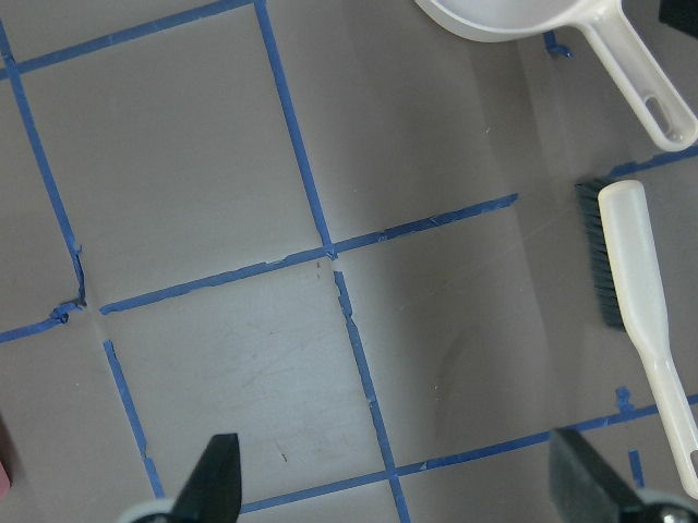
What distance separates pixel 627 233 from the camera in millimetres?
422

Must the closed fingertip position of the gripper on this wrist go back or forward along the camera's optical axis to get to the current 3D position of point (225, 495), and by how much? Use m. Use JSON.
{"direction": "back", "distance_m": 0.031}

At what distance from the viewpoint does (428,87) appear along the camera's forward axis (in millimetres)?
463

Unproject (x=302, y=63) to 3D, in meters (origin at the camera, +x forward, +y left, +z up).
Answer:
(0.462, 0.045, 0.183)

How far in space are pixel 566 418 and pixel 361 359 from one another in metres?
0.213

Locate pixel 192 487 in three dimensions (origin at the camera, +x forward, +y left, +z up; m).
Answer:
(0.116, 0.037, -0.052)

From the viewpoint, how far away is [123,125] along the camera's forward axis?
47.4 cm

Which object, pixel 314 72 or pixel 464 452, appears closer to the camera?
pixel 314 72

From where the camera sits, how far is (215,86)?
467mm

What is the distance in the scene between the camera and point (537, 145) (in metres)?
0.467

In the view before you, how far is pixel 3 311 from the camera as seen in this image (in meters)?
0.502

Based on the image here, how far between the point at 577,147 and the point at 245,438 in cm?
42.9

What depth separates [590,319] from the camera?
0.489 meters

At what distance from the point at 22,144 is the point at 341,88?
30.7 centimetres

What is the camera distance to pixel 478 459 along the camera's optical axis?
513 mm

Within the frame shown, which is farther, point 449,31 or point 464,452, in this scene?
point 464,452

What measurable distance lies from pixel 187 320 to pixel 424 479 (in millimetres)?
290

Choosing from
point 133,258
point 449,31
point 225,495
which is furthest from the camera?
point 133,258

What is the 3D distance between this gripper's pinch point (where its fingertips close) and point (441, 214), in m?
0.342

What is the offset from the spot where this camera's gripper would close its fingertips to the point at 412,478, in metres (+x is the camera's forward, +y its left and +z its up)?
(0.358, -0.050, -0.163)

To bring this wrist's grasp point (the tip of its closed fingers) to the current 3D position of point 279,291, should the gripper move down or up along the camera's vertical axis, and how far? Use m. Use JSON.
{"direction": "up", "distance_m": 0.030}

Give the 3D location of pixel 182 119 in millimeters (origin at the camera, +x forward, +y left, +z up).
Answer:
(471, 158, 135)

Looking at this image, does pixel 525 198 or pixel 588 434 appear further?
pixel 588 434

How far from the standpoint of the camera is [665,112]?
39.5cm

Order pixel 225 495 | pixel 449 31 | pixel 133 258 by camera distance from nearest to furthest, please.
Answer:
pixel 225 495 → pixel 449 31 → pixel 133 258

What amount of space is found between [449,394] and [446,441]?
0.050 meters

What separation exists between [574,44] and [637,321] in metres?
0.253
